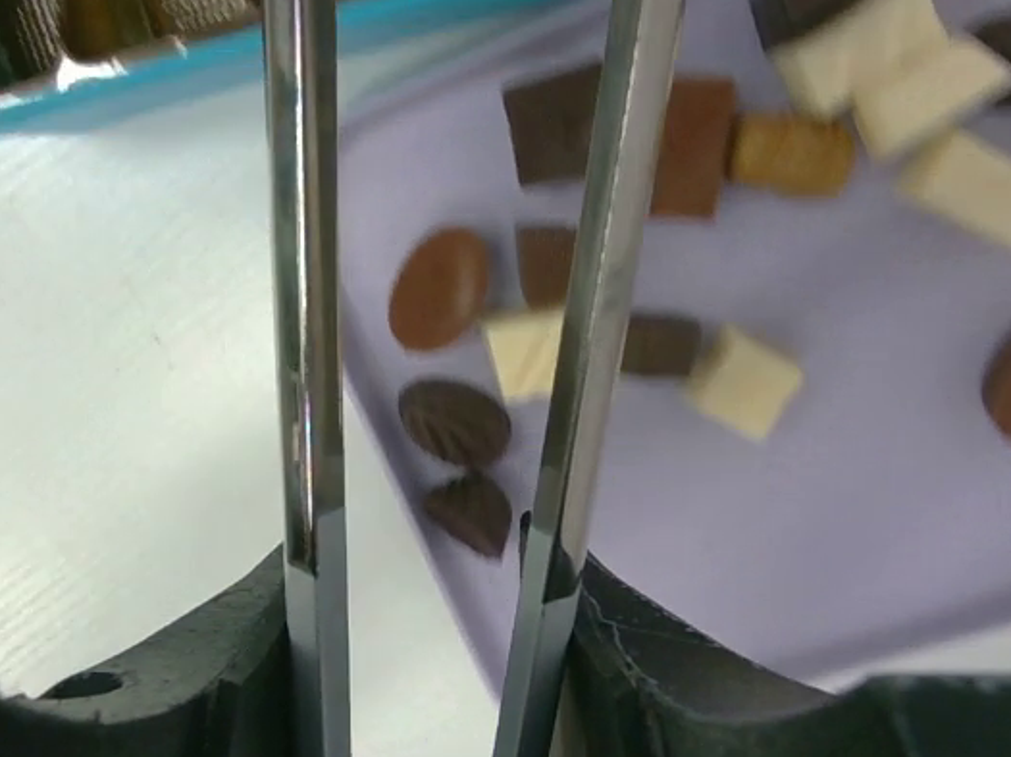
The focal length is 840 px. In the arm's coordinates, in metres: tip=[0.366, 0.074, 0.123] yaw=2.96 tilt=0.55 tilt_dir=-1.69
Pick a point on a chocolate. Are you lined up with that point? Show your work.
Chocolate: at (457, 420)
Going straight down, the gripper lands at: (446, 367)
Offset right in the picture ≈ 0.003 m
Offset up in the picture ≈ -0.013 m
Picture right, in the arm's axes = (cos(yaw), sin(yaw)) = (cos(2.96), sin(2.96)) = (-0.984, 0.181)
Picture up, in the arm's axes = (-sin(yaw), cos(yaw)) = (-0.181, -0.984)
Move = offset right × picture right + offset up × picture up = 0.003 × (-0.984, 0.181) + (-0.013) × (-0.181, -0.984) = (-0.001, 0.013) m
Goal = tip + move = (0.366, 0.074) + (-0.001, 0.013) = (0.365, 0.087) m
Length of the move = √((-0.001)² + 0.013²) = 0.013 m
Lined up (within 0.02 m)? 0.013 < 0.02, so yes
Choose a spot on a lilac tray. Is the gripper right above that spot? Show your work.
Lilac tray: at (854, 540)
Going straight down, the gripper lands at: (446, 367)
Offset right in the picture ≈ 0.131 m
Offset up in the picture ≈ -0.056 m
Picture right, in the arm's axes = (cos(yaw), sin(yaw)) = (cos(2.96), sin(2.96)) = (-0.984, 0.181)
Picture up, in the arm's axes = (-sin(yaw), cos(yaw)) = (-0.181, -0.984)
Move = offset right × picture right + offset up × picture up = 0.131 × (-0.984, 0.181) + (-0.056) × (-0.181, -0.984) = (-0.119, 0.079) m
Goal = tip + move = (0.366, 0.074) + (-0.119, 0.079) = (0.247, 0.153) m
Length of the move = √((-0.119)² + 0.079²) = 0.143 m
Lined up (within 0.02 m)? 0.143 ≥ 0.02, so no
